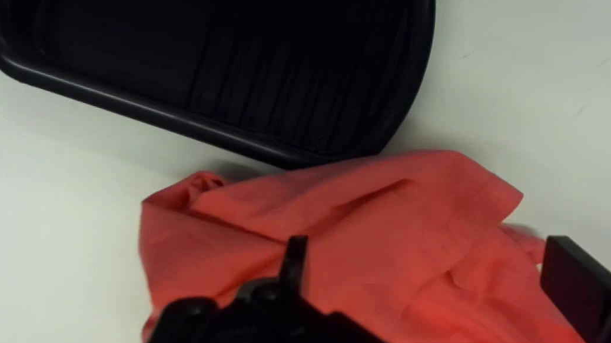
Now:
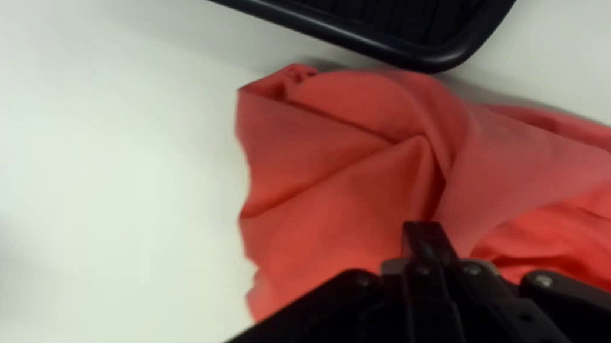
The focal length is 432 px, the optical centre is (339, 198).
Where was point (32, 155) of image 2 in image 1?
out of view
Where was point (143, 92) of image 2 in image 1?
[51, 196]
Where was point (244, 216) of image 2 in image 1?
[150, 324]
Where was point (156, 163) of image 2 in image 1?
[63, 266]
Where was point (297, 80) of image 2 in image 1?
[202, 188]
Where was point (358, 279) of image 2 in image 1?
on the gripper
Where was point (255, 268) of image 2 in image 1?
out of view
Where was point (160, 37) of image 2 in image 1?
[70, 143]
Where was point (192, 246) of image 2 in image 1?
out of view
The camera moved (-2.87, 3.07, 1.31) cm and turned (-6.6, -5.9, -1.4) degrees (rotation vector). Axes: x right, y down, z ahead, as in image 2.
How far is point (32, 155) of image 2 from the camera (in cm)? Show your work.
Same point in image 1: out of view, so can't triangulate
Depth by eye ~ 29.6 cm
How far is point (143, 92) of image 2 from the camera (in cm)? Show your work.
Same point in image 1: (51, 196)
Lens distortion: small
Corrected for the turn = (51, 196) rotated by (6.6, 5.9, 1.4) degrees = (110, 141)
Parallax in y = 141 - 92 = 49 px
Pixels from centre = 141 - 198 = -57 px
Depth = (focal length * move down - pixels from centre * move ahead) / parallax = (432 * 3.07 - (-57) * 1.31) / 49 = (1326.24 - (-74.67)) / 49 = 1400.91 / 49 = 28.6 cm
